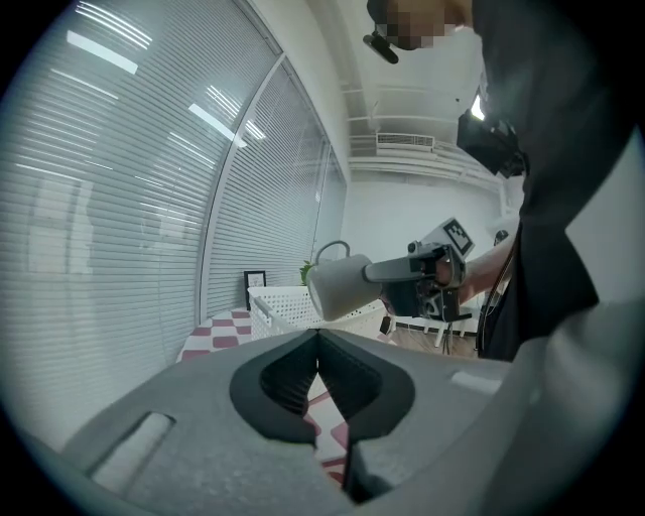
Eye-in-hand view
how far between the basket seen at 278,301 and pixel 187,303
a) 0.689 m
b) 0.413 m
b
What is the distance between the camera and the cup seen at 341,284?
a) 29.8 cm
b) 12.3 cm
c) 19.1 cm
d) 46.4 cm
c
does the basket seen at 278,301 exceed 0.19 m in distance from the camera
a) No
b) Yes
b
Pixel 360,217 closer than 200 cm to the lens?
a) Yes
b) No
b
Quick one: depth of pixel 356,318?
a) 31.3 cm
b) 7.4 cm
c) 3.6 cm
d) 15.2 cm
a
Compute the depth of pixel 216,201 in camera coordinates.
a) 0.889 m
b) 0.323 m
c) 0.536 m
c
